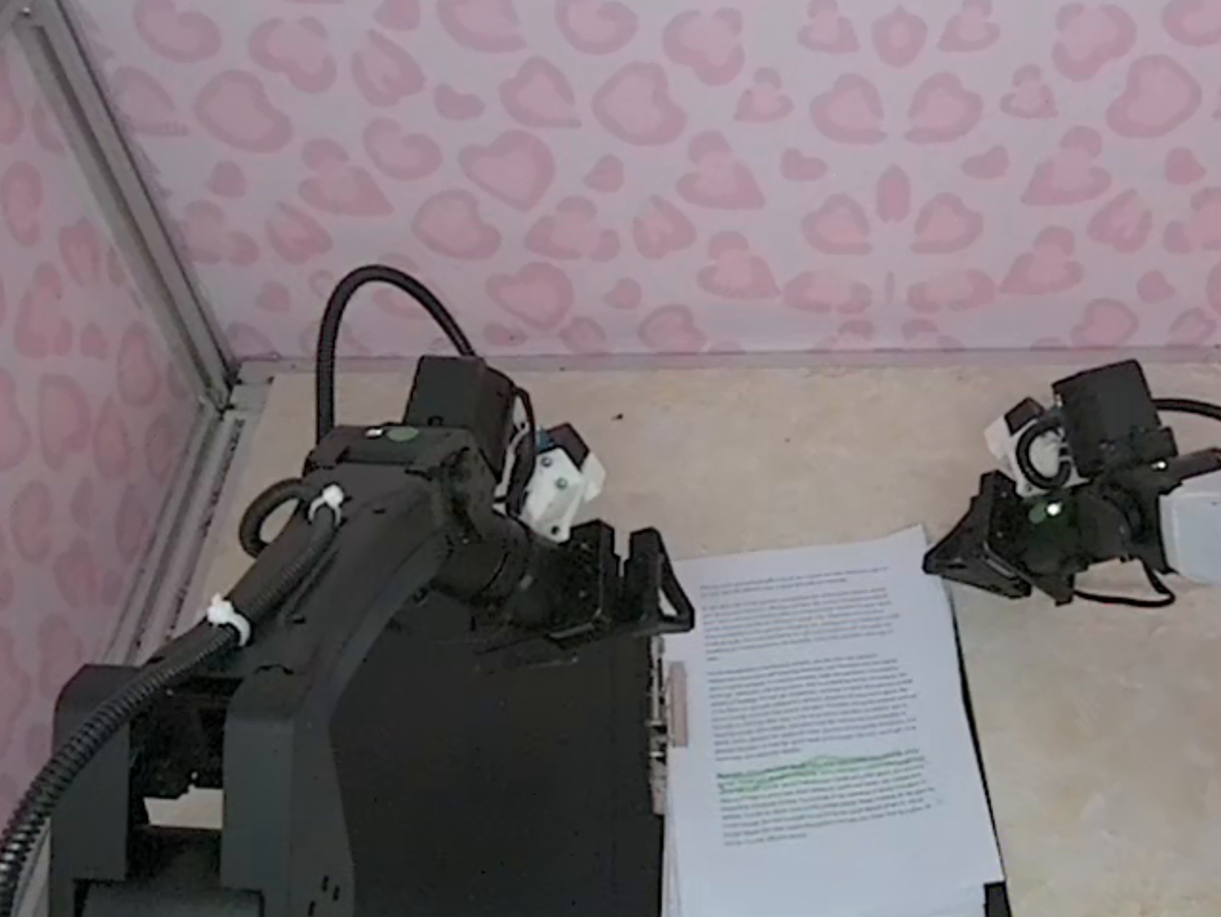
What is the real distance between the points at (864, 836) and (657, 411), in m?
0.420
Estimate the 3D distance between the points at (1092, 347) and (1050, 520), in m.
0.339
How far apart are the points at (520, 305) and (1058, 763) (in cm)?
58.9
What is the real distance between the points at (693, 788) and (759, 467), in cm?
29.9
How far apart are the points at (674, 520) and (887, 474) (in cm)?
17.9
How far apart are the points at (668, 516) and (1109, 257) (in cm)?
42.5
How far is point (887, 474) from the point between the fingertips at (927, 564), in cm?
11.4
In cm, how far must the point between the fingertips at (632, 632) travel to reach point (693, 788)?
11.9
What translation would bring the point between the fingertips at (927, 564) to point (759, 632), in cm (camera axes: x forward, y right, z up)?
-2.8, -12.6, -4.9
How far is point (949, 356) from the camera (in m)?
1.255
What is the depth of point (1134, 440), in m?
0.920
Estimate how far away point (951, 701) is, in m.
1.013
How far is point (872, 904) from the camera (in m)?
0.911
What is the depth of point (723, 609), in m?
1.066
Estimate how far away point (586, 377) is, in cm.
123.0
